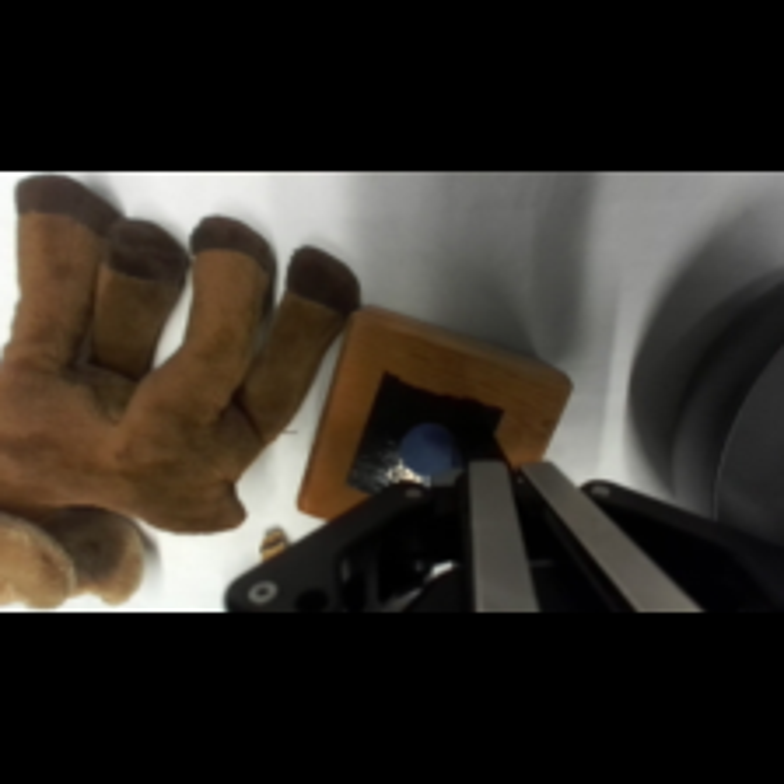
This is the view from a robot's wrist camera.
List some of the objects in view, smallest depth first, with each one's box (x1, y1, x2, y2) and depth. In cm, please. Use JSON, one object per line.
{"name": "black round pot", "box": [672, 284, 784, 546], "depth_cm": 14.2}
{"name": "brown plush toy", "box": [0, 178, 360, 606], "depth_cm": 15.3}
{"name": "wooden block", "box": [298, 308, 570, 518], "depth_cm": 16.6}
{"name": "blue ball", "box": [399, 424, 462, 480], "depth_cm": 17.2}
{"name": "small gold object", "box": [262, 528, 290, 564], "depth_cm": 22.4}

